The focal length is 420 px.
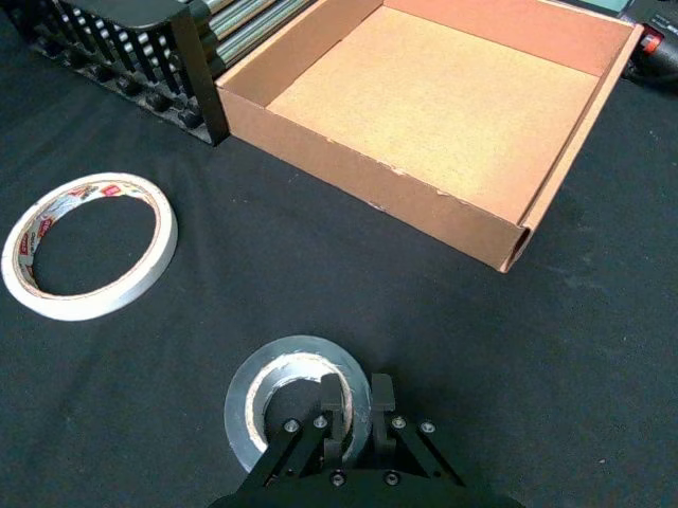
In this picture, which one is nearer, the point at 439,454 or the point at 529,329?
the point at 439,454

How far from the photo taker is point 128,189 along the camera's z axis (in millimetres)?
254

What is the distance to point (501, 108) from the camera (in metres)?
0.288

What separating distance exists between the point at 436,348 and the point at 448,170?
11.6 centimetres

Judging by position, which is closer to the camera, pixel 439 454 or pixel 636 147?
pixel 439 454

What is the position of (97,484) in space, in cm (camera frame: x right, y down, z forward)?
(-10.3, 9.5, 17.4)

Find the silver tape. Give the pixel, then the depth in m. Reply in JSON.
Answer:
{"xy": [286, 350], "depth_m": 0.188}

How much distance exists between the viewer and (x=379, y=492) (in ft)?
0.370

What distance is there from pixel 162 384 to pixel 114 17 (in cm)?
18.1

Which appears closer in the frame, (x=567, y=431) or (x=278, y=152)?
(x=567, y=431)

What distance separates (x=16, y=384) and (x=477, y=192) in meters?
0.262

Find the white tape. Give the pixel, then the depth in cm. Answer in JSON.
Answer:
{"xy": [94, 306], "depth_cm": 21.1}

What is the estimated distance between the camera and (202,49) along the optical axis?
0.229 metres

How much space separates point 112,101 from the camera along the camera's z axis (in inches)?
12.09

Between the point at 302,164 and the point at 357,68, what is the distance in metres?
0.109

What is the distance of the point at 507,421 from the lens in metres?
0.182

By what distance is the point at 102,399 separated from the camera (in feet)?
0.631

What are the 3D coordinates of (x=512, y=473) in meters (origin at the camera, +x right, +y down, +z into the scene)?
(0.071, 0.089, 0.172)

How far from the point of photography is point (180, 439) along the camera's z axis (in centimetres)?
18.2
